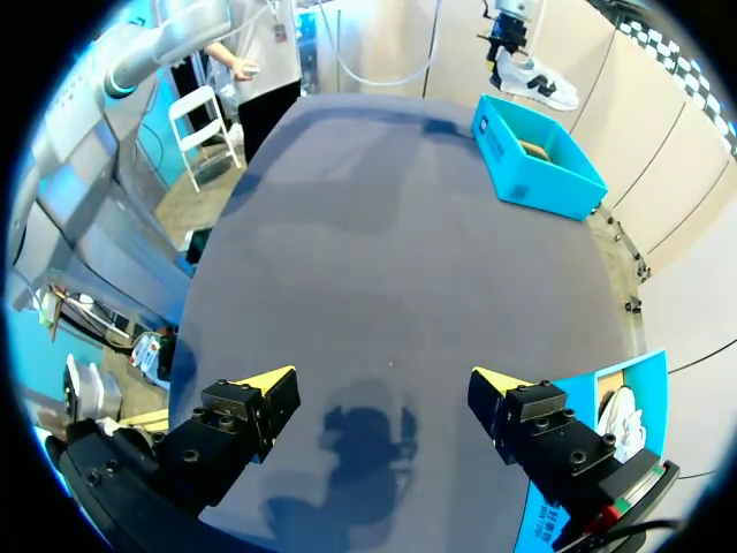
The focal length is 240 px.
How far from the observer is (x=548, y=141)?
1.984ft

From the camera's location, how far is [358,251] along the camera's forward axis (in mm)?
420

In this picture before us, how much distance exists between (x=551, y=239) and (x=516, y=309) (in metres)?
0.229

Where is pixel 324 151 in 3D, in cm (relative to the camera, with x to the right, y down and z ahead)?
(-15.7, -34.2, 54.9)

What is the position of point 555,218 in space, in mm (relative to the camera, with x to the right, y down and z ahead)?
(442, -169, 499)

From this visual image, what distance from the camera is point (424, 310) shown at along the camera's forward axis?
0.379 meters

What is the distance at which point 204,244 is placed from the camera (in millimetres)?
871

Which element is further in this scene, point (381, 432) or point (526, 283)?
point (526, 283)

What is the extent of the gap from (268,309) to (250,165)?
0.430 metres

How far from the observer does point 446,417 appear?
12.13 inches

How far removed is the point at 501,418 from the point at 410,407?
0.882 feet

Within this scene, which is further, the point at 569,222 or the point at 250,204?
the point at 569,222

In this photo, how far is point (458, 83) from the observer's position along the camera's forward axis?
1321 millimetres

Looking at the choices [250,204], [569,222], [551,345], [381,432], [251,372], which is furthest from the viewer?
[569,222]

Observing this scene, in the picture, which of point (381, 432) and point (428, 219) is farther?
point (428, 219)

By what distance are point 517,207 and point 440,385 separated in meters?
0.440

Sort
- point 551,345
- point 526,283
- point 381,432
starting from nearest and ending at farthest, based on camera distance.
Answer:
point 381,432 → point 551,345 → point 526,283

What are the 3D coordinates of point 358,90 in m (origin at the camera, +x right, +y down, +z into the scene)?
(-0.231, -1.708, 1.640)

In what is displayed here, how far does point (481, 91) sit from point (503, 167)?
5.034ft

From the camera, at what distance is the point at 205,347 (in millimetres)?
326

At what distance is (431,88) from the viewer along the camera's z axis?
1.440 metres

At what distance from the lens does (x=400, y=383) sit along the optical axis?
32.9 centimetres

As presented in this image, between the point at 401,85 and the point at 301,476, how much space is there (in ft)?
7.499
